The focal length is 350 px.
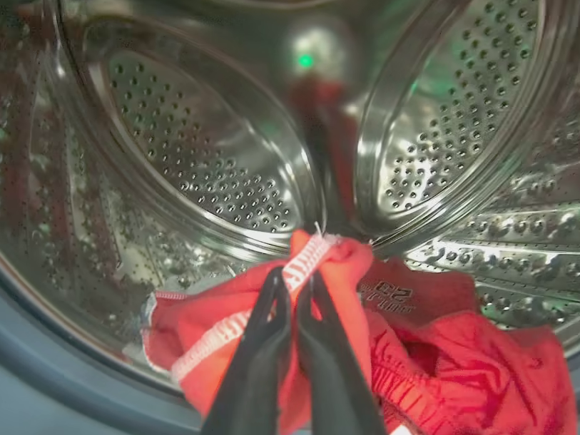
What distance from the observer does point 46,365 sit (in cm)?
16.5

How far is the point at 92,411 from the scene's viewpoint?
17.3 cm

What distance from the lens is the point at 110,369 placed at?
19.0 cm

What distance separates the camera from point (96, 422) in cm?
17.2

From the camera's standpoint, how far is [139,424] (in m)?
0.18

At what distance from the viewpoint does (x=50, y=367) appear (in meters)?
0.17
